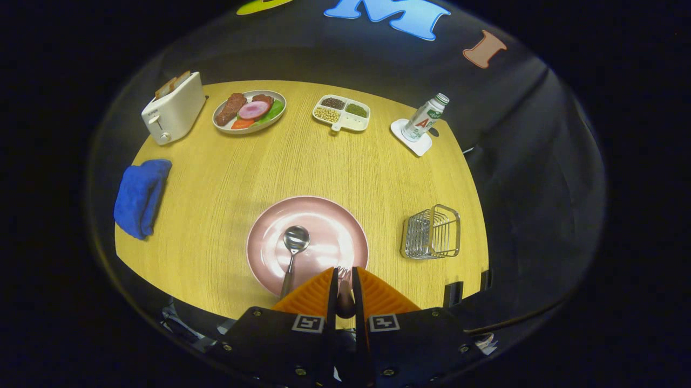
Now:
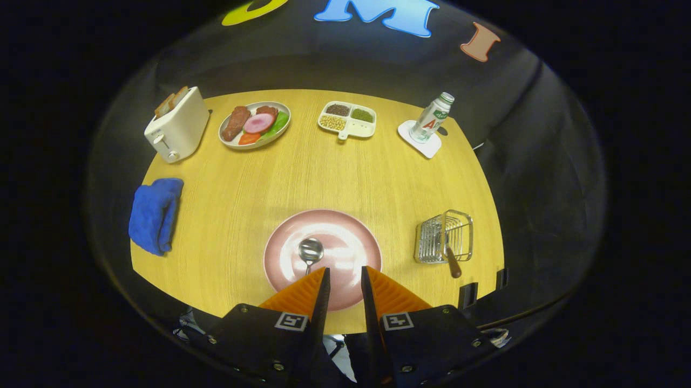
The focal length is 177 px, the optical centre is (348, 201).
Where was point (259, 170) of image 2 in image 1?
[250, 155]
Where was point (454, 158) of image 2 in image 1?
[443, 158]
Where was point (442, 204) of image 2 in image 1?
[429, 201]
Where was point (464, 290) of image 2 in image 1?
[449, 288]
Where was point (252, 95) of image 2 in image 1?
[251, 83]
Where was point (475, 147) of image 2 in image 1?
[464, 151]
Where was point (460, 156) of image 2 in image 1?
[449, 157]
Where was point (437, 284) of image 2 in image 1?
[422, 280]
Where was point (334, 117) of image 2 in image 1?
[329, 110]
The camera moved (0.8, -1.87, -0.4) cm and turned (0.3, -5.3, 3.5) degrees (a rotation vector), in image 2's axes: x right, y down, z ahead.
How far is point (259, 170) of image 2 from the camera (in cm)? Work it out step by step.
In image 1: (250, 155)
Lens distortion: too large to triangulate
Depth ≈ 32.6 cm
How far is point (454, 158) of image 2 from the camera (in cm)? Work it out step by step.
In image 1: (443, 158)
Lens distortion: too large to triangulate
Depth ≈ 47.2 cm
